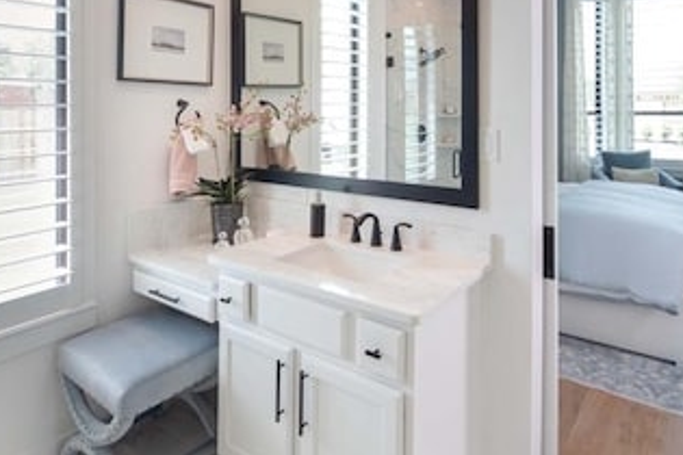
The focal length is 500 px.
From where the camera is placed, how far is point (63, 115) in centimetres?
185

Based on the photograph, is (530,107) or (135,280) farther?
(135,280)

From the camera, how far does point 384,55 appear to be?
6.24ft

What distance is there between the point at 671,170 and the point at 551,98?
483cm

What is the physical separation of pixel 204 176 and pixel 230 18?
30.9 inches

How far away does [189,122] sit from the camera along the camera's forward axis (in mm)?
2274

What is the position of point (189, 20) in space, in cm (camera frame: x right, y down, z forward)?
(-69, -96, 217)

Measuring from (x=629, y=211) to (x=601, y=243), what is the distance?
0.32 m

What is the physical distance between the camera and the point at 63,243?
1.94 metres

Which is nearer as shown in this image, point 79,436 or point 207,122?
point 79,436

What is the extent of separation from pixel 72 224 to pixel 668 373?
291cm

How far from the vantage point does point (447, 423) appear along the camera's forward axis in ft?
5.41

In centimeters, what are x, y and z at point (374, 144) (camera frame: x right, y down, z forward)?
(13, -35, 198)

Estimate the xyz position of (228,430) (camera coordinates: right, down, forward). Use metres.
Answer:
(-0.40, 0.69, 1.90)

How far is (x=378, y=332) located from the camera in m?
1.45

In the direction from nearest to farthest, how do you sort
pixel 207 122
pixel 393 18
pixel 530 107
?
pixel 530 107, pixel 393 18, pixel 207 122

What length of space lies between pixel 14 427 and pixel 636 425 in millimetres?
2488

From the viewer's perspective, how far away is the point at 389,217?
1.96m

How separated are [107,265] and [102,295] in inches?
4.7

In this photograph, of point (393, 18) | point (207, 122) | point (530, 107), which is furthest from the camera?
point (207, 122)

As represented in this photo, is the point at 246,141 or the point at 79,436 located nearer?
the point at 79,436

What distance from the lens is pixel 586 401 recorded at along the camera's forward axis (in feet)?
8.09

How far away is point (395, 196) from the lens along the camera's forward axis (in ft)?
6.29
